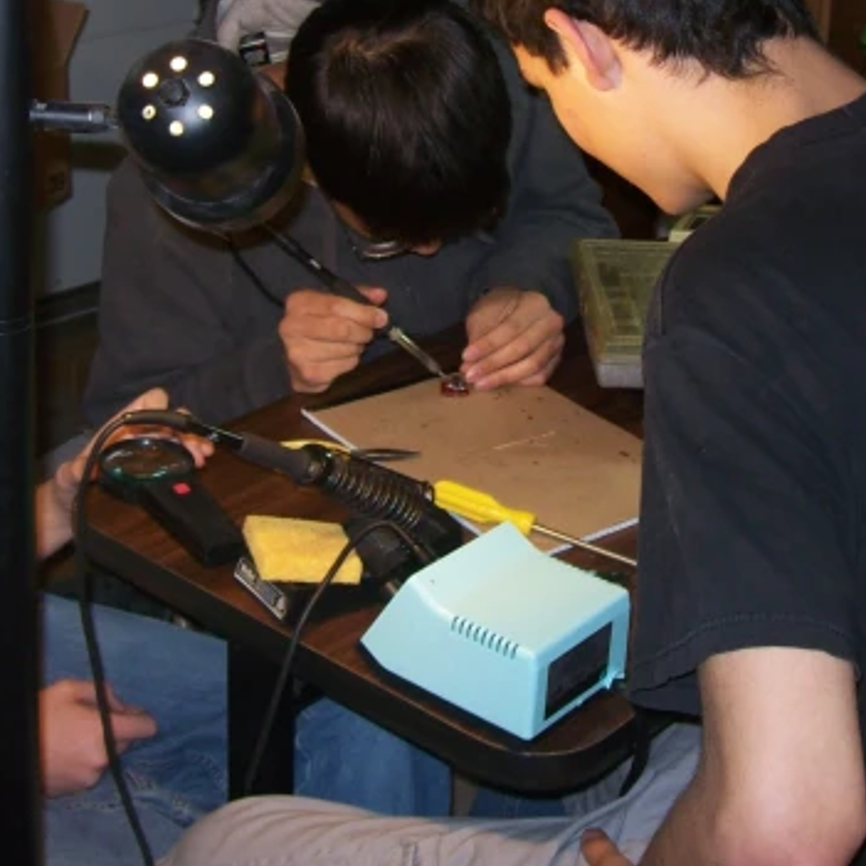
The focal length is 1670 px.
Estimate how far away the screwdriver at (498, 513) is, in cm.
142.7
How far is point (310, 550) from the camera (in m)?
1.353
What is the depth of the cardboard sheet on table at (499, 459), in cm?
156.8
